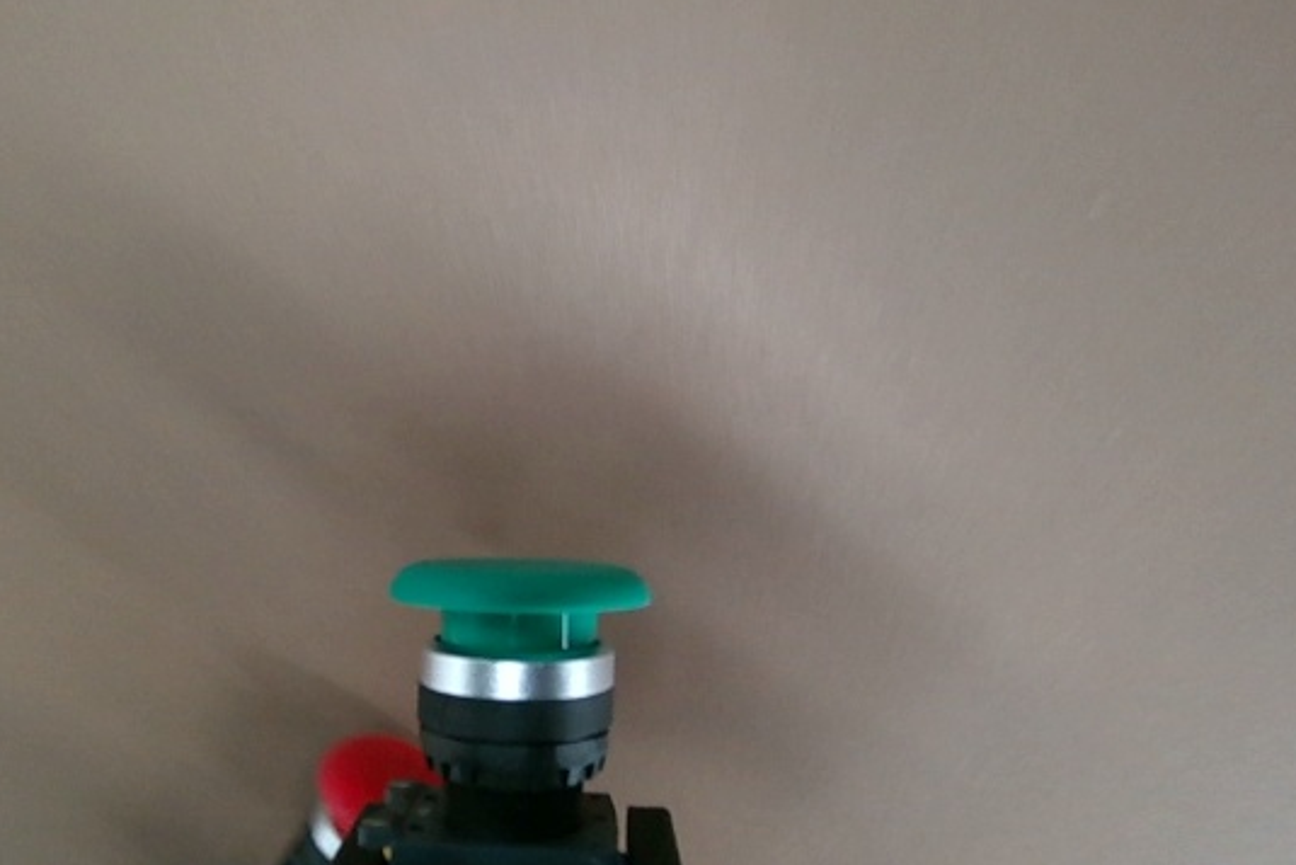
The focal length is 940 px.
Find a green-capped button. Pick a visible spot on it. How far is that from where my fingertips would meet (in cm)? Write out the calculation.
Where the fingertips would meet: pixel (520, 863), depth ≈ 16.4 cm
Green-capped button: pixel (509, 609), depth ≈ 12.7 cm
Ahead = object depth - fingertip depth = 12.7 - 16.4 = -3.7 cm
Right of the fingertips ≈ 0.1 cm
Down from the fingertips ≈ -4.8 cm
Straight-line distance = sqrt(ahead^2 + right^2 + down^2) = sqrt((-3.7)^2 + 0.1^2 + (-4.8)^2) = 6.1 cm
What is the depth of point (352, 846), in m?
0.142
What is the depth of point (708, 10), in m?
0.205
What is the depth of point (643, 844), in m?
0.142
